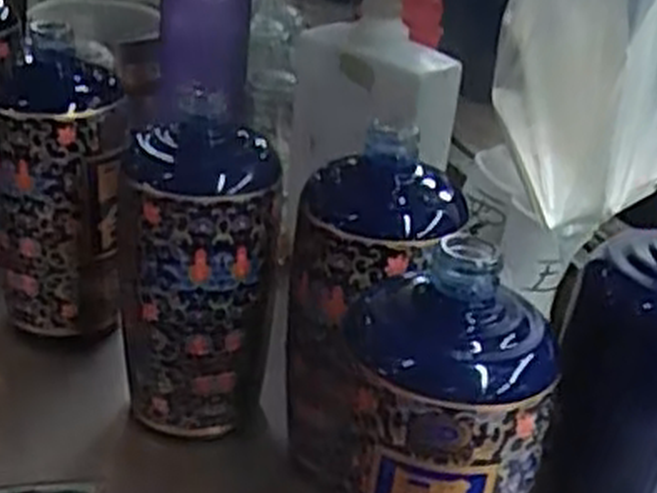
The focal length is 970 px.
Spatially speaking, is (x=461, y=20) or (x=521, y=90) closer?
(x=521, y=90)

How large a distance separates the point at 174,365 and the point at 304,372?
0.07m

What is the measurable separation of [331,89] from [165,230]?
22.8 centimetres

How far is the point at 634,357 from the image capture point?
1.410 ft

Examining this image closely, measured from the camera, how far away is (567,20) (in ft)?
1.53

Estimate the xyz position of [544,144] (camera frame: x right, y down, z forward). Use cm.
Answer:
(10.5, -5.0, 47.4)

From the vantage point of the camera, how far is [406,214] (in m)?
0.46

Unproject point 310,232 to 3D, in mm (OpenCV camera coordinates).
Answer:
(-9, -7, 466)

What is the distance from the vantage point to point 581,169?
18.55 inches

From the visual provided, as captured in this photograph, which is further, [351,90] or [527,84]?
[351,90]

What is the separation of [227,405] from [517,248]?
0.860 feet

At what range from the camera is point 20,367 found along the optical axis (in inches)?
23.90

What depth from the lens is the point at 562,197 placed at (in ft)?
1.56

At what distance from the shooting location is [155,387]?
20.32 inches

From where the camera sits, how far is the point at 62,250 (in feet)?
1.87

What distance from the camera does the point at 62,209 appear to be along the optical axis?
21.82 inches

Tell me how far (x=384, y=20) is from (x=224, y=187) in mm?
206

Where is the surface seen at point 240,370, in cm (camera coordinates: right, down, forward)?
(-4.7, 6.7, 52.0)

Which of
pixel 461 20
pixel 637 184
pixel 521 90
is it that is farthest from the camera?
pixel 461 20

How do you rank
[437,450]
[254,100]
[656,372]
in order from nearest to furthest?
[437,450], [656,372], [254,100]

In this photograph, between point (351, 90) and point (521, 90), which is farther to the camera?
point (351, 90)

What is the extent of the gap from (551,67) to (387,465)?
22.2cm

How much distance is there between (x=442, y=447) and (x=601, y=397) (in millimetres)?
139
